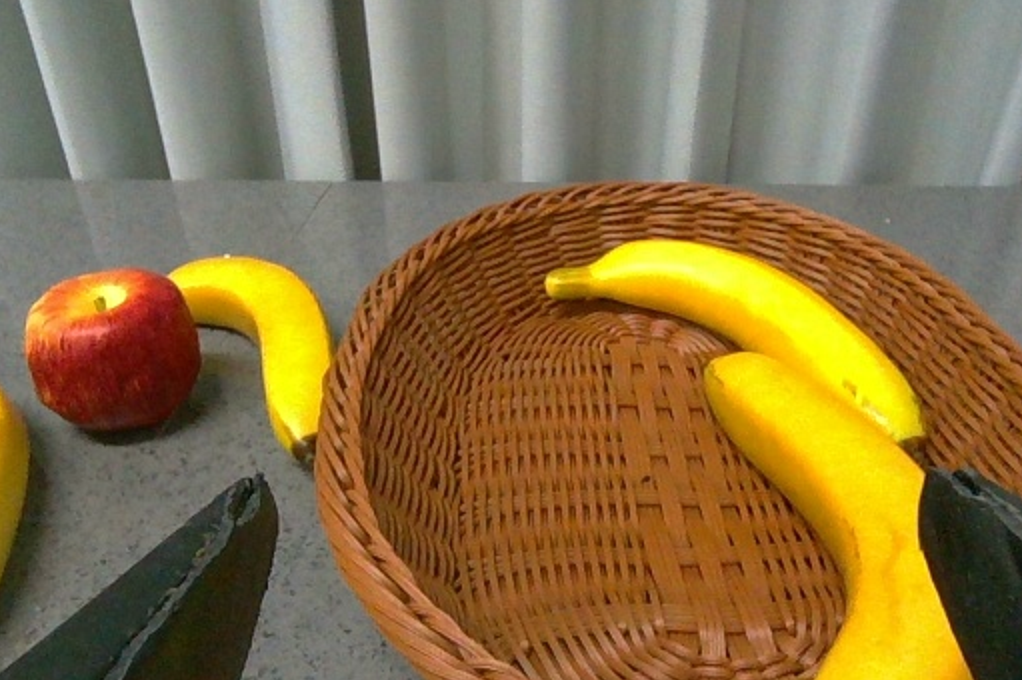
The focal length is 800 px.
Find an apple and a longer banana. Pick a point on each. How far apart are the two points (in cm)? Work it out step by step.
Apple: at (111, 335), depth ≈ 33.4 cm
Longer banana: at (719, 289), depth ≈ 38.6 cm
Offset across the image ≈ 27.0 cm
Depth offset = 38.6 - 33.4 = 5.2 cm
Distance = √(offset across the image² + depth offset²) = √(27.0² + 5.2²) = 27.5 cm
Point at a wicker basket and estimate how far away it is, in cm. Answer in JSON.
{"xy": [545, 519], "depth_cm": 29.8}
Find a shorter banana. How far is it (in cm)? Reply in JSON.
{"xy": [257, 299], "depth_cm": 40.1}
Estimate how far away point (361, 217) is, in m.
0.576
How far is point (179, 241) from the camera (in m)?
0.542
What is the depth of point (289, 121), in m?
0.640
